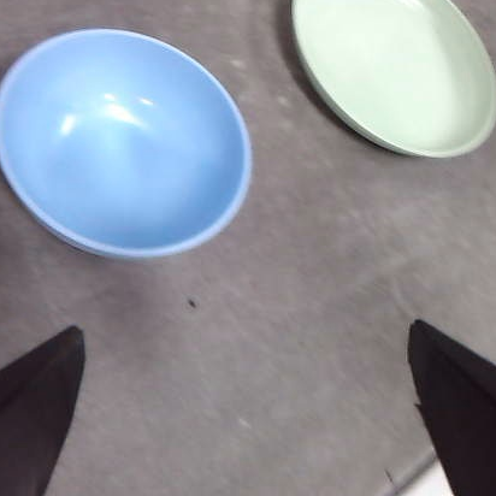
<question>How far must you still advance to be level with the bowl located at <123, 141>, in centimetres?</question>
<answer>23.2 centimetres.</answer>
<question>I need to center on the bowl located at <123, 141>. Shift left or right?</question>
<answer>Left.</answer>
